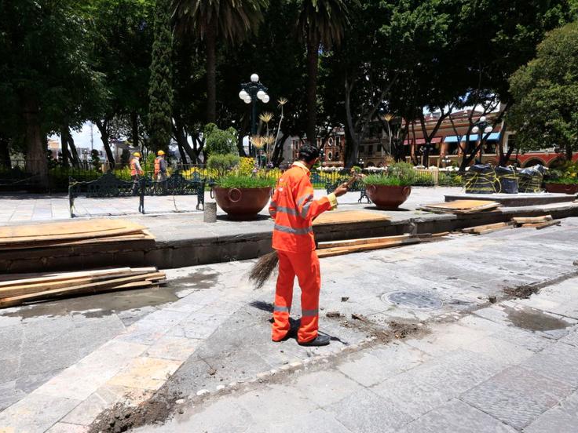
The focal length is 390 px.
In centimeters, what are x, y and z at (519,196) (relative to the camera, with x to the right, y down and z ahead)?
(774, -67, 1319)

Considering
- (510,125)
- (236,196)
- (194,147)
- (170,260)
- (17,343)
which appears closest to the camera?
(17,343)

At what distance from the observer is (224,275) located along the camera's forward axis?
5916 millimetres

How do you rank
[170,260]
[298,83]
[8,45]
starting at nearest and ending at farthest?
[170,260], [8,45], [298,83]

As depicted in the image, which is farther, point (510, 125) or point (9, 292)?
point (510, 125)

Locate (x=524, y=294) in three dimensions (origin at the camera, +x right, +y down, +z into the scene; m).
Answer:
(2.99, 0.99, 4.99)

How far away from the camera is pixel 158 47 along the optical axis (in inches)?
928

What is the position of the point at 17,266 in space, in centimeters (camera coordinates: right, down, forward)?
(-346, 64, 485)

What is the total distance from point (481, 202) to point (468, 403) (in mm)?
9670

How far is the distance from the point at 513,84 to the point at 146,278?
24412 millimetres

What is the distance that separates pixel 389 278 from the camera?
18.8ft

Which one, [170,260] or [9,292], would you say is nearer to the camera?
[9,292]

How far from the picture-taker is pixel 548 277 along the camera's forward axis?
19.2ft

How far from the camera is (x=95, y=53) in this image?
23936 mm

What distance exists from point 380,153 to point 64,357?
73.0m

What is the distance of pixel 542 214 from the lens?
489 inches

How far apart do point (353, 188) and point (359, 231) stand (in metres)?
11.5

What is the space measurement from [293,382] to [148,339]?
57.5 inches

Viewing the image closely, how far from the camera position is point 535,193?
1562cm

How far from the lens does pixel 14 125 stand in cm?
1687

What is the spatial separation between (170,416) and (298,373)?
101 cm

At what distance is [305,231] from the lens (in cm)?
344

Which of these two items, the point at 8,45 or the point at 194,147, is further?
the point at 194,147
